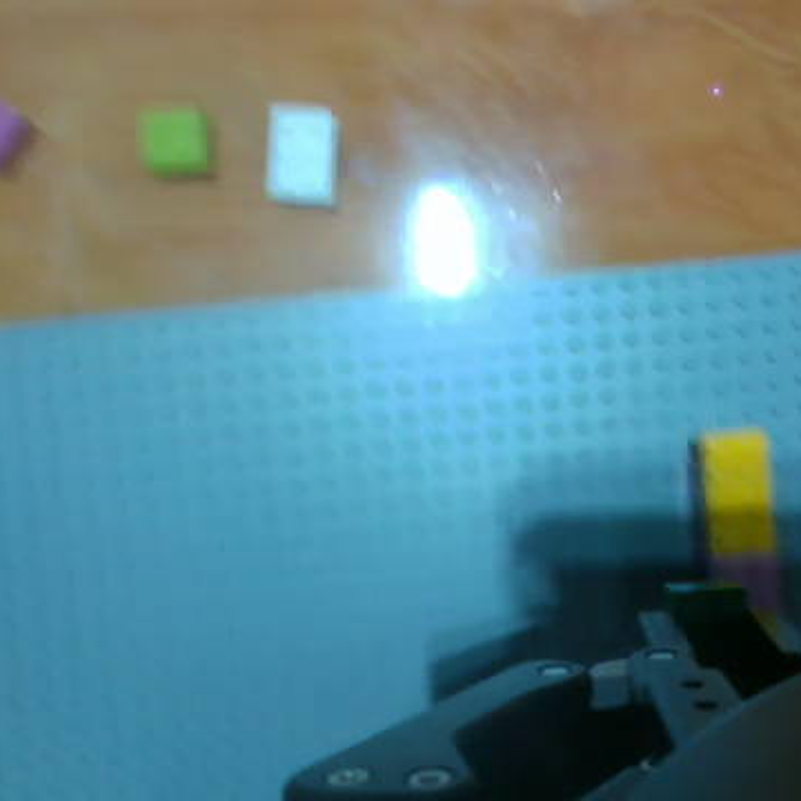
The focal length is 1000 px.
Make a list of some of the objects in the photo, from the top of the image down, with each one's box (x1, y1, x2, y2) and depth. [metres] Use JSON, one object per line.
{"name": "white toy block", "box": [267, 102, 338, 207], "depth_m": 0.267}
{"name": "yellow toy block", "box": [699, 429, 779, 554], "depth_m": 0.265}
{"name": "purple toy block", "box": [710, 554, 781, 612], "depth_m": 0.265}

